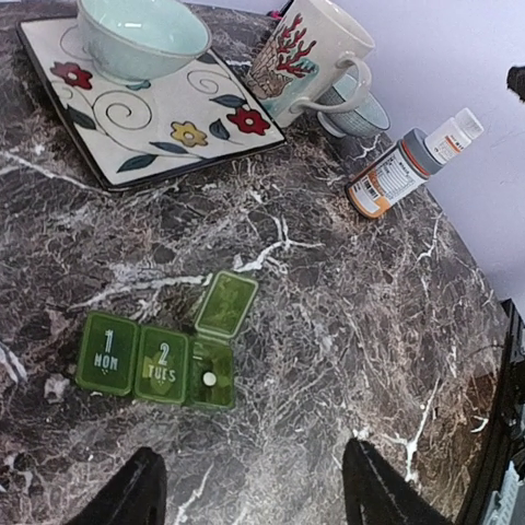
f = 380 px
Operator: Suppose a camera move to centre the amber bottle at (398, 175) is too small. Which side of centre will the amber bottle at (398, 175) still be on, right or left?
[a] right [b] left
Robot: a
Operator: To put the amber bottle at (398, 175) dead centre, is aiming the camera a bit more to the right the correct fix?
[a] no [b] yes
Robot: b
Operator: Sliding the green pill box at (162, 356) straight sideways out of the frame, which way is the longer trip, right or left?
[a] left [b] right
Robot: b
